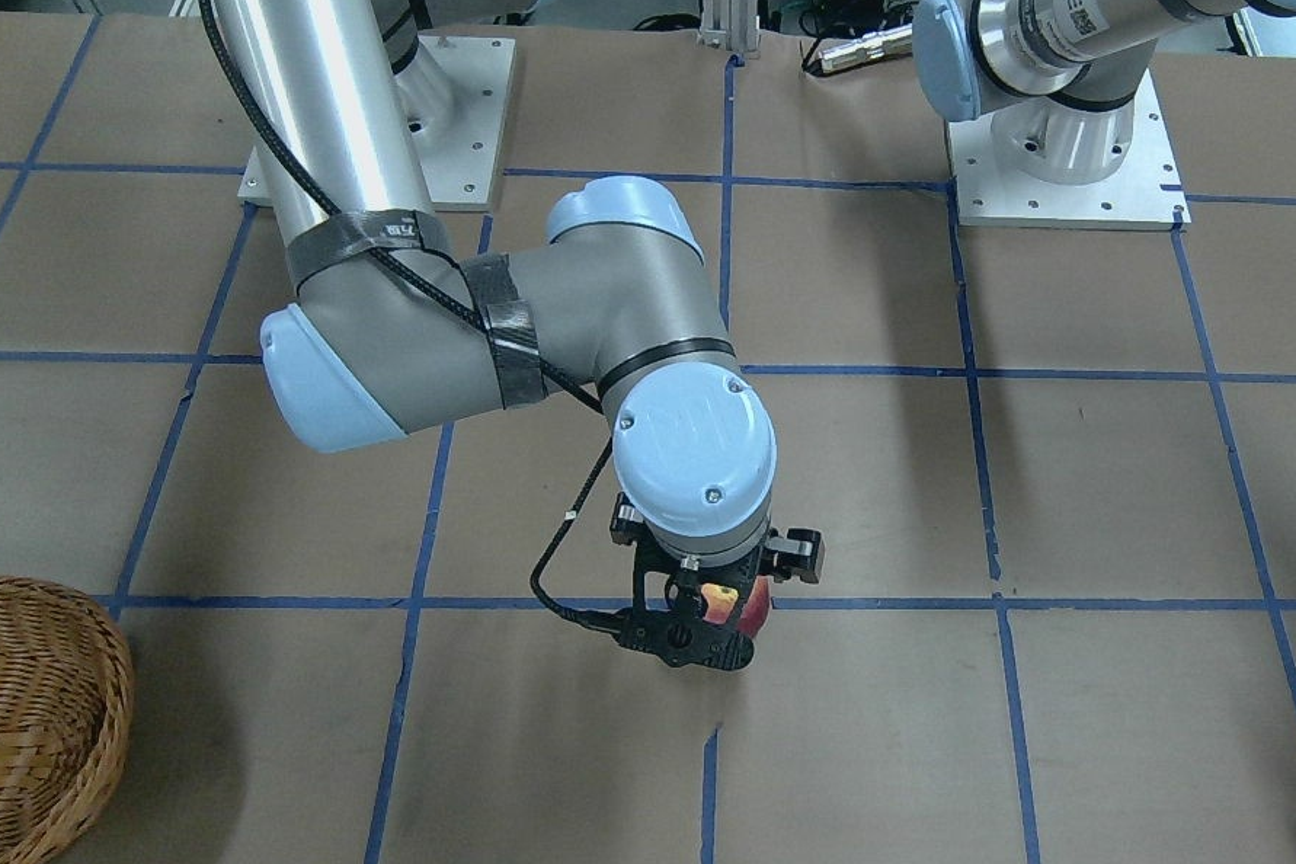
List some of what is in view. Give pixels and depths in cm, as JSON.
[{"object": "wicker basket", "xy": [0, 710], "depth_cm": 76.2}]
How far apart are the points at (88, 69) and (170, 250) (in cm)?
30.6
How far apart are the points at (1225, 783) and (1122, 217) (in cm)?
58.4
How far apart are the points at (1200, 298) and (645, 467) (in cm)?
76.6
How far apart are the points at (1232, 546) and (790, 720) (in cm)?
42.5
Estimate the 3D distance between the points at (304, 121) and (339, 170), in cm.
3.1
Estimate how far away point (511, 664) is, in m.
0.823
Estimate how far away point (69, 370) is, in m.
0.939
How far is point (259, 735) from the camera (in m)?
0.781
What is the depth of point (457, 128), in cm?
109.0
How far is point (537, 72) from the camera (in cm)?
116.2
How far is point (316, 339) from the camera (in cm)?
48.1
